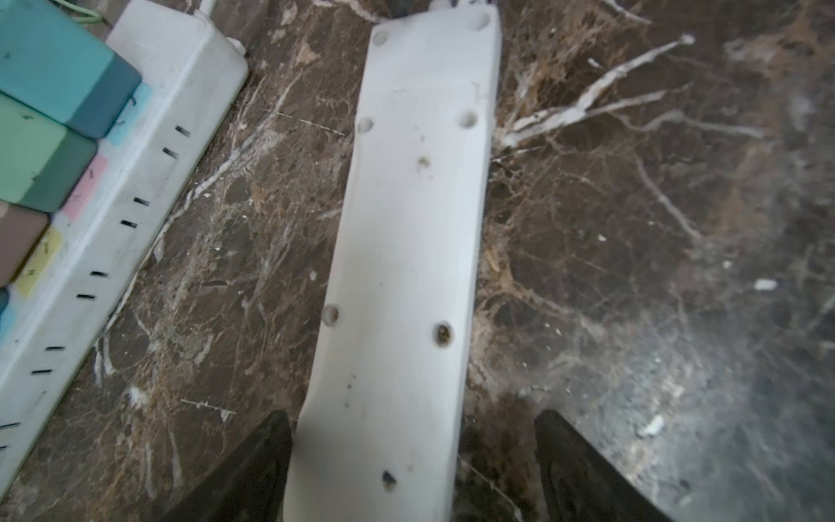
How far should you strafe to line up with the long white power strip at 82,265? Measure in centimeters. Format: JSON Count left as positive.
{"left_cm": 16.6}
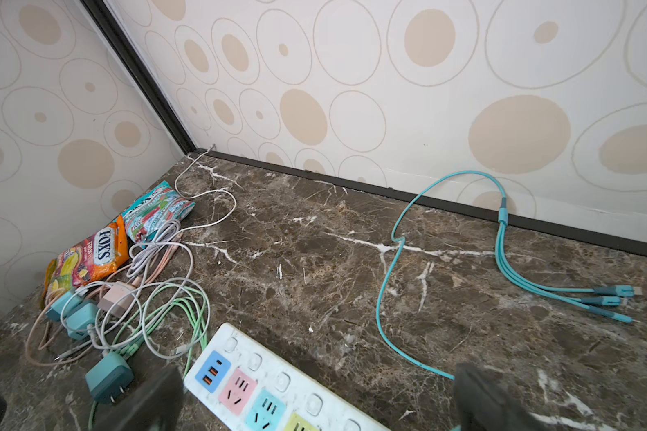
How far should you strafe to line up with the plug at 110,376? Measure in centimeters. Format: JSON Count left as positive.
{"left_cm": 26.6}
